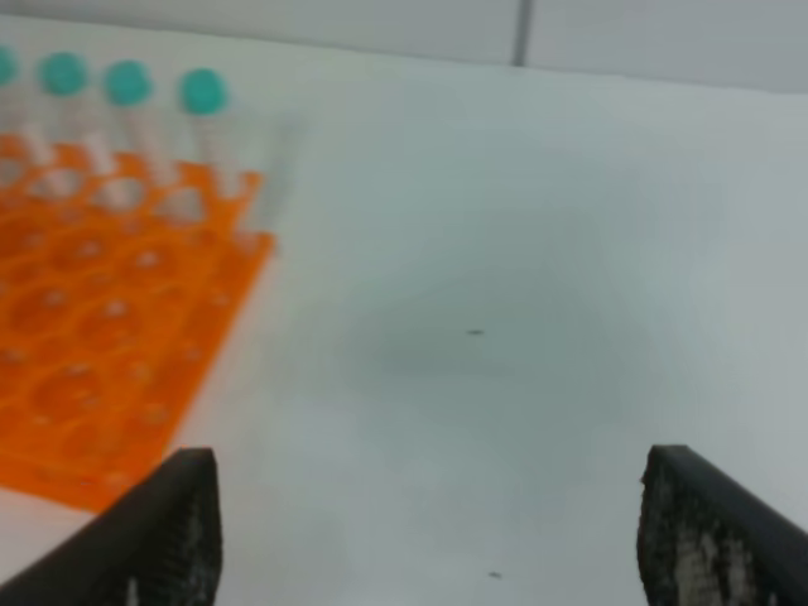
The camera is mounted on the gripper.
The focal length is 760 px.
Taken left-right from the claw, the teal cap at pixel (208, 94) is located 8.9 cm to the left.
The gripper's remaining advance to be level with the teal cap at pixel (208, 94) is 25.2 cm.
